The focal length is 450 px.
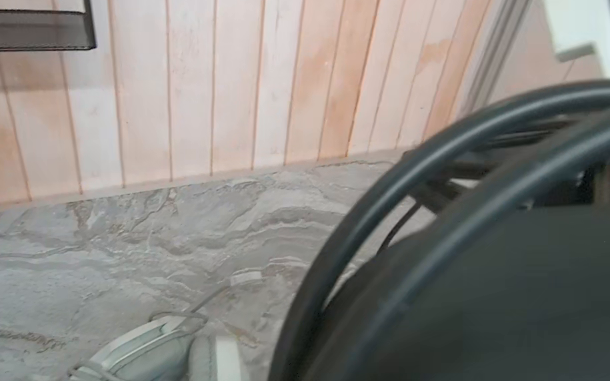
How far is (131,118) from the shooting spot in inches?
26.19

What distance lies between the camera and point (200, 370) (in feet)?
1.224

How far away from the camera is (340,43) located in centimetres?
76.3

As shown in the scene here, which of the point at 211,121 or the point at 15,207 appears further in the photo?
the point at 211,121

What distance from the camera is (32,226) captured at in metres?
0.592

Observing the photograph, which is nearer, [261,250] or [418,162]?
[418,162]

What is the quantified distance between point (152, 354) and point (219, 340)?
0.193 ft

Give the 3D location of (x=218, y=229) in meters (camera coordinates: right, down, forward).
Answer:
(-0.129, 0.054, 0.651)

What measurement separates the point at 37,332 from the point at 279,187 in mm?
400

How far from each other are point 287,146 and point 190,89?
0.216 metres

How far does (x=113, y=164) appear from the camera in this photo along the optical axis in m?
0.690

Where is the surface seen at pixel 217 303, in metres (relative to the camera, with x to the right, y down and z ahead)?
(-0.111, 0.131, 0.553)

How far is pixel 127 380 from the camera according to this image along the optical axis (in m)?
0.367

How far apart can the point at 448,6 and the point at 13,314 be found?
80.4 cm

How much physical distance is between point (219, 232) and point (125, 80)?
246 millimetres

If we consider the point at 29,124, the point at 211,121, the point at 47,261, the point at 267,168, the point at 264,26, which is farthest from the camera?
the point at 267,168

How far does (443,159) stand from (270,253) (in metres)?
0.569

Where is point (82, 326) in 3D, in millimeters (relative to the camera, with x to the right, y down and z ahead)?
(-254, 145, 496)

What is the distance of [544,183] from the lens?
0.196 feet

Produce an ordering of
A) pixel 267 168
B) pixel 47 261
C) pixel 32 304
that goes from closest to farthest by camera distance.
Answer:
1. pixel 32 304
2. pixel 47 261
3. pixel 267 168

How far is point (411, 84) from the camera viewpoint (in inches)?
34.76

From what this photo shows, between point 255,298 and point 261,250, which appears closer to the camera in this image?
point 255,298

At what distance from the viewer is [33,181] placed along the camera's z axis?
645 millimetres
